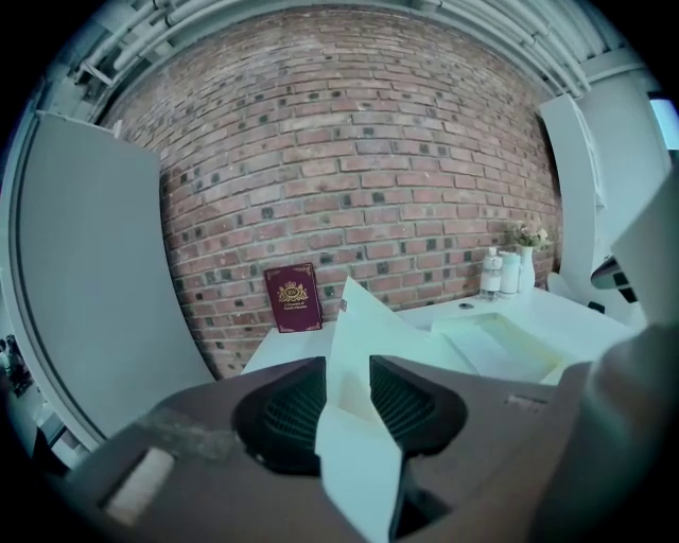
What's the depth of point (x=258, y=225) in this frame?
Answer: 47.1 cm
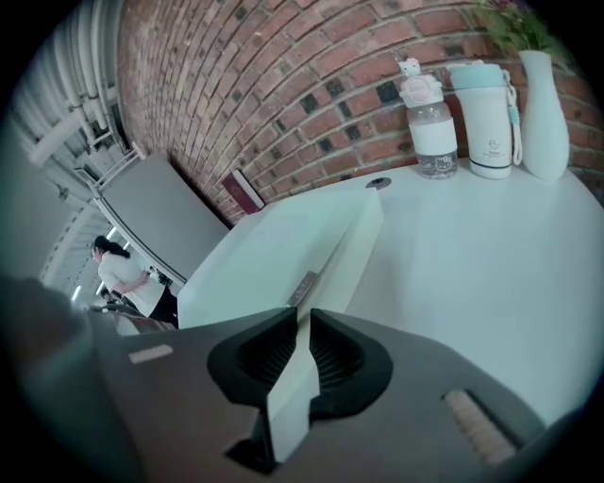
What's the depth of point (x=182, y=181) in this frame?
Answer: 75.9 cm
